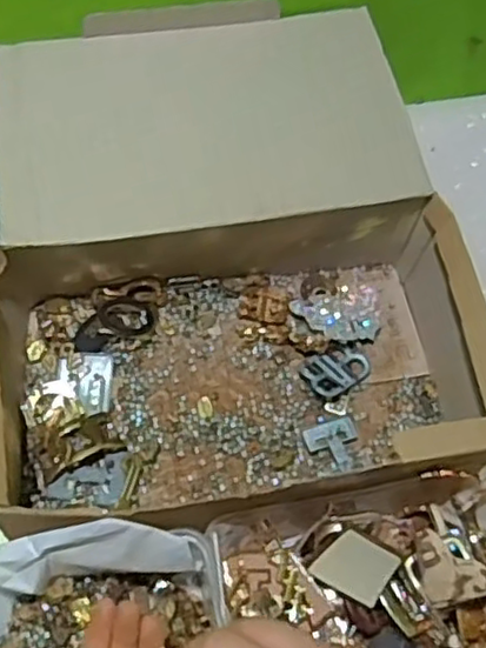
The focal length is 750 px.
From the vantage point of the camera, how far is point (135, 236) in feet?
1.759

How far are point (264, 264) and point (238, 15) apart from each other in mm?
205

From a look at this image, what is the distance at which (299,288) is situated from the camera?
2.028 ft

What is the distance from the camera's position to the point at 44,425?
1.801 ft

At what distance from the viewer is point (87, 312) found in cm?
60.9

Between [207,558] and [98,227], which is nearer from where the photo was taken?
[207,558]

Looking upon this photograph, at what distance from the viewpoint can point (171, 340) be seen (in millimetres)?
599

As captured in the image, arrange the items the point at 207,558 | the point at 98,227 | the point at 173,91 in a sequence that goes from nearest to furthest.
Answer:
1. the point at 207,558
2. the point at 98,227
3. the point at 173,91

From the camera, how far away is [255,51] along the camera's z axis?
595 millimetres

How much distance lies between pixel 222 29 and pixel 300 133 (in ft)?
0.391

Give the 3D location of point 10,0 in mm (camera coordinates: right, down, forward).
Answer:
(-176, -244, 544)

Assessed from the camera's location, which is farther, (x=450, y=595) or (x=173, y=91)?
(x=173, y=91)

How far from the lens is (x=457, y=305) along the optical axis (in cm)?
52.5

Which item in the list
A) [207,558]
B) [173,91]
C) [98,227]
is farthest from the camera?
[173,91]

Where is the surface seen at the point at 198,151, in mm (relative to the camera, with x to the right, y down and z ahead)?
(-34, -132, 560)

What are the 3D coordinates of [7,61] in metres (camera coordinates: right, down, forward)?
(-0.183, -0.204, 0.565)

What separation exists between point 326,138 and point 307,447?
0.765 ft

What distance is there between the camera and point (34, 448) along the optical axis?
1.778ft

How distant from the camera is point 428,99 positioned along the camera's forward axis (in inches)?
28.78

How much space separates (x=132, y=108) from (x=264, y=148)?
0.354 ft

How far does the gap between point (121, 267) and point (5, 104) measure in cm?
15.2

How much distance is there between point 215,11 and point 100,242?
0.219m

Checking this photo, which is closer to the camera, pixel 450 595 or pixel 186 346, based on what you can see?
pixel 450 595
